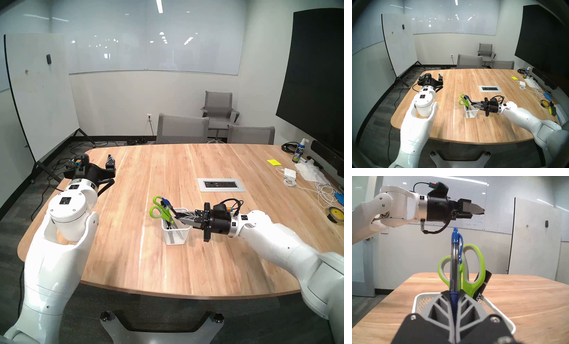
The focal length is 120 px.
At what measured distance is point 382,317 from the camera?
24.5 cm

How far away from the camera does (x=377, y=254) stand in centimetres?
172.2

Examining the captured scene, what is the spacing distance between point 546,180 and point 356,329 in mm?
3633

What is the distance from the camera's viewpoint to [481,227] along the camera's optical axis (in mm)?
2060

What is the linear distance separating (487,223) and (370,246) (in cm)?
197.5

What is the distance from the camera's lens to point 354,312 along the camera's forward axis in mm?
1221

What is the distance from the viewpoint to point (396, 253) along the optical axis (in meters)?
1.791

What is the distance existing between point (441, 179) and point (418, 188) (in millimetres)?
407

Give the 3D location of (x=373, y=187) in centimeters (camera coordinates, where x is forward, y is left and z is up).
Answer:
(146.9, 130.9, 112.0)

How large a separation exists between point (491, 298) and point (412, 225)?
177.0 cm

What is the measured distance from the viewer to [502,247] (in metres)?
2.214

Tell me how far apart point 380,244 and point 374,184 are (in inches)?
37.30

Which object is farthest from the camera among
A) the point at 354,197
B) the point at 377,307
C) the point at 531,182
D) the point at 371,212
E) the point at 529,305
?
the point at 531,182

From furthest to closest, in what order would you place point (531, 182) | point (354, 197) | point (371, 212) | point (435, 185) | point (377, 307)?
point (531, 182) > point (354, 197) > point (435, 185) > point (377, 307) > point (371, 212)

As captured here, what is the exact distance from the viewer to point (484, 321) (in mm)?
74

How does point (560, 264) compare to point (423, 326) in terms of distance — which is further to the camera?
point (560, 264)

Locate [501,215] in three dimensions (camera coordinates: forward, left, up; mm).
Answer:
(2118, -761, 822)

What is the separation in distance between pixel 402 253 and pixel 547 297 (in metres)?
1.907

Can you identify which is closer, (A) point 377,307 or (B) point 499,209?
(A) point 377,307

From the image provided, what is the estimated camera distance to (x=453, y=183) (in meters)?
1.839

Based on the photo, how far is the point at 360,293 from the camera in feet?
5.446

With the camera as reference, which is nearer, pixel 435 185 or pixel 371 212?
pixel 371 212

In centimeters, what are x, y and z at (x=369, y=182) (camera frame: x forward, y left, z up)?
(143.6, 139.2, 120.8)
